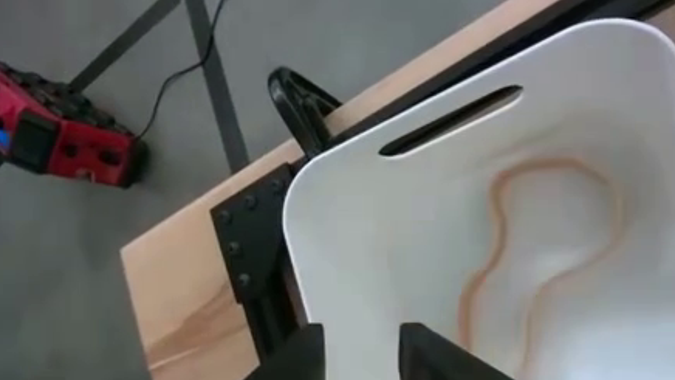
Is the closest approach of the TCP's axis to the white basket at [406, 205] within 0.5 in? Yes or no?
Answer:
no
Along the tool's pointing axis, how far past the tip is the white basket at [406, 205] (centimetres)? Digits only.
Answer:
11.1
